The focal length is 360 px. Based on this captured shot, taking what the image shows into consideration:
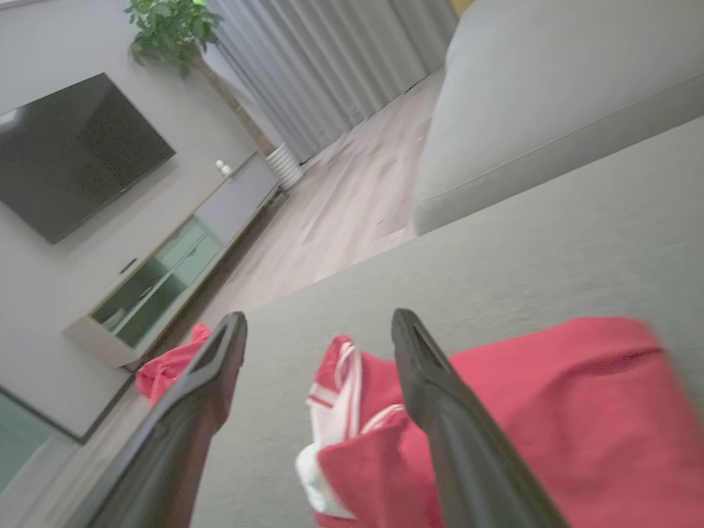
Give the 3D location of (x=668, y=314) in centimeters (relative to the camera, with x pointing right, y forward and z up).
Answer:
(17.2, 20.8, -2.8)

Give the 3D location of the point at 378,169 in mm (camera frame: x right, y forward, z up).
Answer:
(148, 2236, 557)

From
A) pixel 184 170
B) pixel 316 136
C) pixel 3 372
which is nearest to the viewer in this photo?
pixel 3 372

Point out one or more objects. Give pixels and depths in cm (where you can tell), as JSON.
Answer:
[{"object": "television", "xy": [57, 155], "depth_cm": 208.8}, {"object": "crumpled red garment", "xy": [170, 367]}, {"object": "cabinet", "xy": [175, 287], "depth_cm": 219.6}, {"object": "folded garment", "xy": [563, 411], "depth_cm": 17.6}]

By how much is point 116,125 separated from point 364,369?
9.793 ft

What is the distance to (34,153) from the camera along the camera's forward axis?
198.4 cm

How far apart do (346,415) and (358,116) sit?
13.216 feet

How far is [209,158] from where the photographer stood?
3.199 meters

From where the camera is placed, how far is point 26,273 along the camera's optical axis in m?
1.797

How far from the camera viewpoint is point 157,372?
19.22 inches

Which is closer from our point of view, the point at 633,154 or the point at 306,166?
the point at 633,154

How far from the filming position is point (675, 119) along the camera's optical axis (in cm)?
48.2

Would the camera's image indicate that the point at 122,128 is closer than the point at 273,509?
No

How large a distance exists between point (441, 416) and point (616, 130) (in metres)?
0.582

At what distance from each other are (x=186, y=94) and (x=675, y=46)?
3550mm

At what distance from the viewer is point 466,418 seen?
2.74 inches

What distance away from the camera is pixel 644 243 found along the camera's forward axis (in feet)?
0.834

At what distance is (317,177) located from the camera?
3.259m
